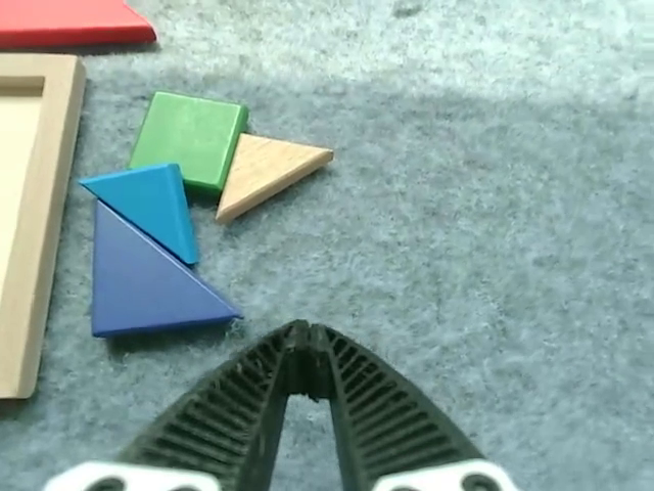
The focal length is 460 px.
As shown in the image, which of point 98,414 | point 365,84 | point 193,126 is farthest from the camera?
point 365,84

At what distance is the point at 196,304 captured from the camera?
0.147 m

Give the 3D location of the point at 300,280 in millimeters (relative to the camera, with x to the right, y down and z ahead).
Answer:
(-14, 12, 162)

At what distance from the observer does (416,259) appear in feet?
0.547

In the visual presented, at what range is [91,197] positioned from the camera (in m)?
0.166

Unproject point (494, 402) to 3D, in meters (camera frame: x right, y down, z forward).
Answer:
(0.052, 0.052, 0.154)

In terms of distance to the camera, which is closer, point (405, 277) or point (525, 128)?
point (405, 277)

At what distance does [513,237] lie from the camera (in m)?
0.172

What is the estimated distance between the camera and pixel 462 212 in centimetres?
17.3

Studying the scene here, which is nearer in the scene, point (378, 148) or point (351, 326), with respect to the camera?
point (351, 326)

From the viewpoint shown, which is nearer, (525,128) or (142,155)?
(142,155)

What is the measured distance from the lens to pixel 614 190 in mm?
180

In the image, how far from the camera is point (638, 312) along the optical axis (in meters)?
0.167

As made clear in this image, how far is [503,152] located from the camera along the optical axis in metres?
0.182

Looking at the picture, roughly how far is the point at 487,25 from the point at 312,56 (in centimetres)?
7.8

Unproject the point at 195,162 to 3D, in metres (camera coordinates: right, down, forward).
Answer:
(-0.050, -0.029, 0.162)

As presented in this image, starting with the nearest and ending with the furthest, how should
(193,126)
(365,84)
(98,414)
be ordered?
(98,414) → (193,126) → (365,84)

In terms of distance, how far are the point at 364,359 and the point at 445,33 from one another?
5.94 inches

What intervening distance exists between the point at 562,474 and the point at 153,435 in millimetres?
131

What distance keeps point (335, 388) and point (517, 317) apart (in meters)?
0.089

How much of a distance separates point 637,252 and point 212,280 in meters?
0.157

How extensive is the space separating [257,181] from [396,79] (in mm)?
74

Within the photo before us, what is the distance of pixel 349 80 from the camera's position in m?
0.187
